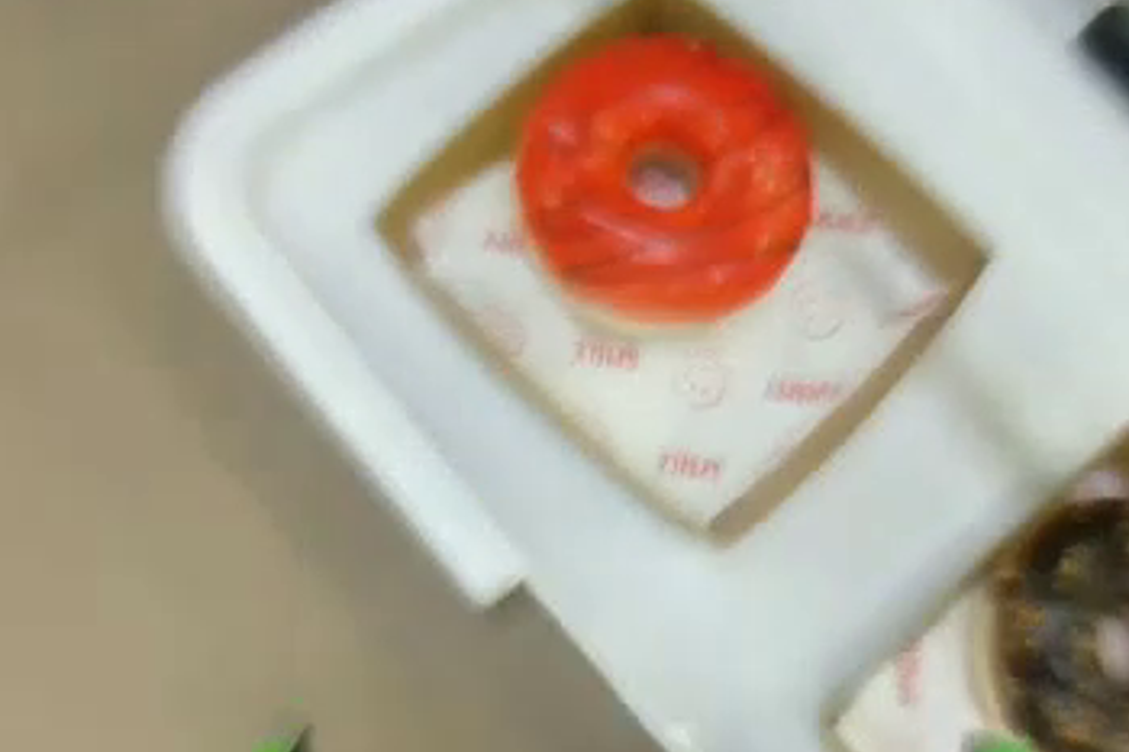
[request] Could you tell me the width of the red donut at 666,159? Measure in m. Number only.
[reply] 0.086
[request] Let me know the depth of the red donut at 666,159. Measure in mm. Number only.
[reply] 345
